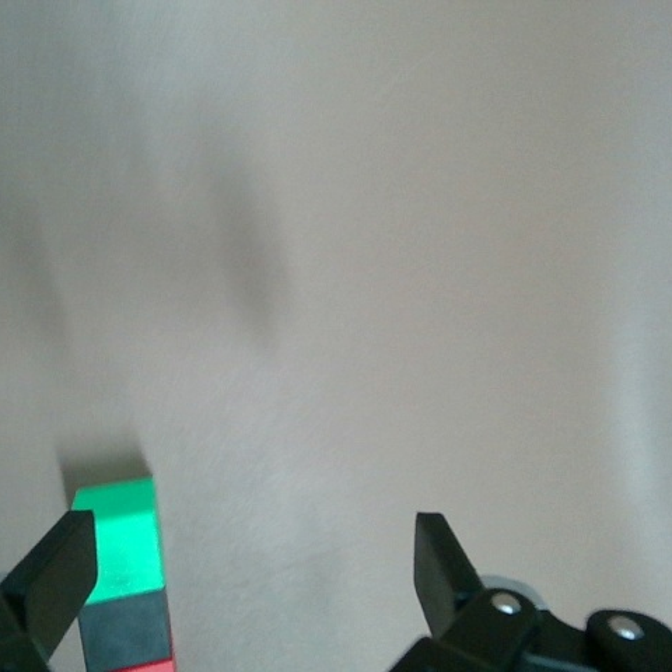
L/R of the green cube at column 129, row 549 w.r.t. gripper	left
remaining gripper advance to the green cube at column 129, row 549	6.1 centimeters
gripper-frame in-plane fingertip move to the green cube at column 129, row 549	left 5.8 centimeters and down 3.1 centimeters
